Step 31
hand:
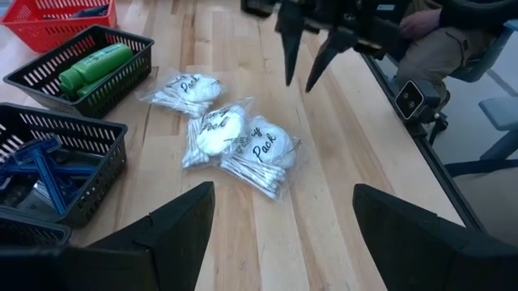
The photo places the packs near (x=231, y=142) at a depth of 29.2 cm.
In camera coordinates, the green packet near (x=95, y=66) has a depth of 34.7 cm.
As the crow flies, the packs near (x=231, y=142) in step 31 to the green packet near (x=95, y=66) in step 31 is 22.0 cm.
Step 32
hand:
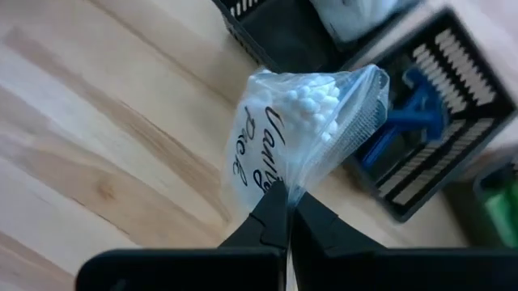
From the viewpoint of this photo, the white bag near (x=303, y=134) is 10.4 cm away.
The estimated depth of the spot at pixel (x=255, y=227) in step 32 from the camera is 6.9 cm.
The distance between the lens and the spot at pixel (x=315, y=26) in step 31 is 31.0 cm.
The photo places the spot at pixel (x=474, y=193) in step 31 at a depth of 63.3 cm.
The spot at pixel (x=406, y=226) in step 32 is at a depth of 25.2 cm.
